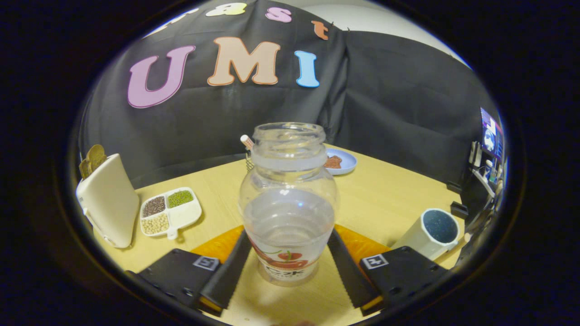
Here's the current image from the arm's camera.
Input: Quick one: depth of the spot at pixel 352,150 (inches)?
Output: 44.4 in
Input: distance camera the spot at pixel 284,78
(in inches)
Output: 24.1 in
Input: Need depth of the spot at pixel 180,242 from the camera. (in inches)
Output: 6.2 in
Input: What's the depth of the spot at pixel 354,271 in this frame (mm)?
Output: 63 mm
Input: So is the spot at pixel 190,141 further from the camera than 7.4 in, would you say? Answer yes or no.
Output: yes
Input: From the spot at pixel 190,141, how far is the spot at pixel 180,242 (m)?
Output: 0.443 m
